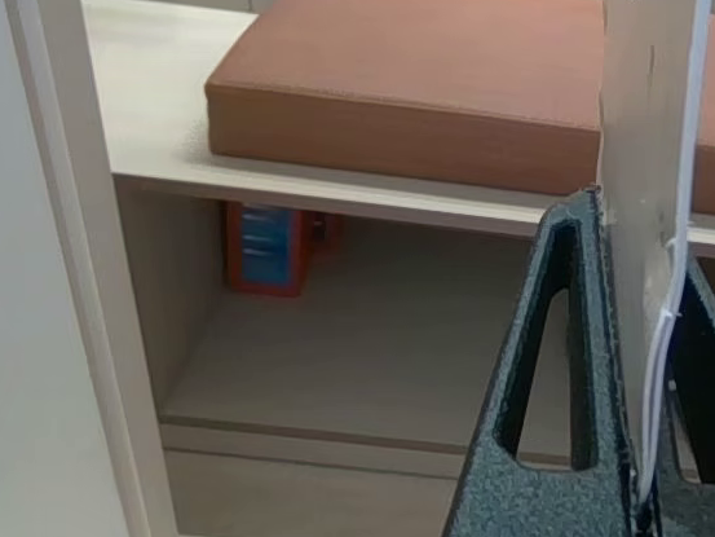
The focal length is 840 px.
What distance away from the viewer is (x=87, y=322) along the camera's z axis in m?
0.686

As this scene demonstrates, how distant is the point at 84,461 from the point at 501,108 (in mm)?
524

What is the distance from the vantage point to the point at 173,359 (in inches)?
46.91

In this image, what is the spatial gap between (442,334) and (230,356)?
12.04 inches

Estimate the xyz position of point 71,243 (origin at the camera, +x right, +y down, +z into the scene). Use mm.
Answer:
(-198, -17, 647)

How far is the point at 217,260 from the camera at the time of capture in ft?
4.256

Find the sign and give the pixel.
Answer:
(657, 54)

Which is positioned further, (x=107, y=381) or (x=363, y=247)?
(x=363, y=247)

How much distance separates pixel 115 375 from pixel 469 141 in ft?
1.380

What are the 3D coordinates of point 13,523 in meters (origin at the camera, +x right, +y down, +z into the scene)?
(-0.321, 0.244, 0.880)

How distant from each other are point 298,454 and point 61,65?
705mm

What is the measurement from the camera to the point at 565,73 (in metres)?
0.976

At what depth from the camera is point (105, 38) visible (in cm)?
122.7

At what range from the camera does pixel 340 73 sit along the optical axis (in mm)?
942

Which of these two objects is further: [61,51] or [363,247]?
[363,247]

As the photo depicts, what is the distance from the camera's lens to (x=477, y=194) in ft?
3.012

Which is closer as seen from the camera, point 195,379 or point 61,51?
point 61,51

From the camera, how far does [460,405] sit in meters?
1.172
